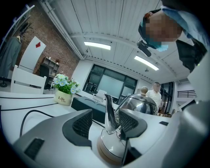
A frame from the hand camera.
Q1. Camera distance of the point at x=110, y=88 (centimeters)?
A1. 335.2 cm or so.

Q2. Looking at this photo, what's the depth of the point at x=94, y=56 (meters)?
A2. Roughly 3.044 m.

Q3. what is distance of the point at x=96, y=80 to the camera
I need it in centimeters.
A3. About 347.2 cm.

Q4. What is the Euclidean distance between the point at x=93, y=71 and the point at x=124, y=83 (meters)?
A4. I'd say 2.461 m.

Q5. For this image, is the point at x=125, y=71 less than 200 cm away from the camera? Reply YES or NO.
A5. NO.

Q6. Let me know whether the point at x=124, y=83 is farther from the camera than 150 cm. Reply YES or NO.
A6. YES.

